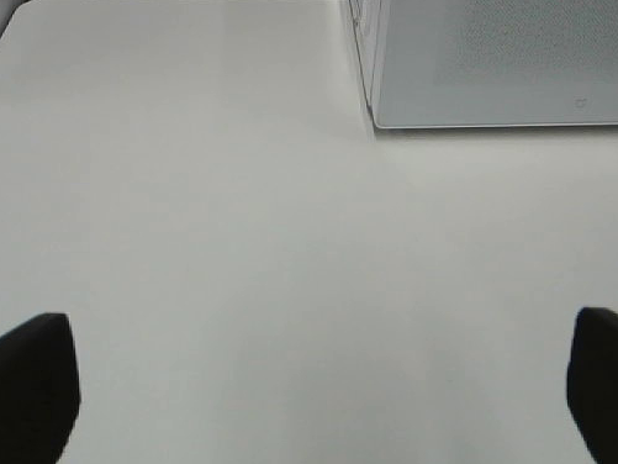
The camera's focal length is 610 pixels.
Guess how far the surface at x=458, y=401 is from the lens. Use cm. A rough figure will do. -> 30
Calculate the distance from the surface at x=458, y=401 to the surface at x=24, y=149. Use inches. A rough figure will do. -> 14
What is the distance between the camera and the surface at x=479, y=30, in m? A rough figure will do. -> 0.37
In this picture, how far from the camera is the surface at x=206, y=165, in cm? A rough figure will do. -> 42
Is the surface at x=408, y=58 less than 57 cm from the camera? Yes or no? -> Yes.
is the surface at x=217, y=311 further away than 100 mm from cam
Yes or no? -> Yes.
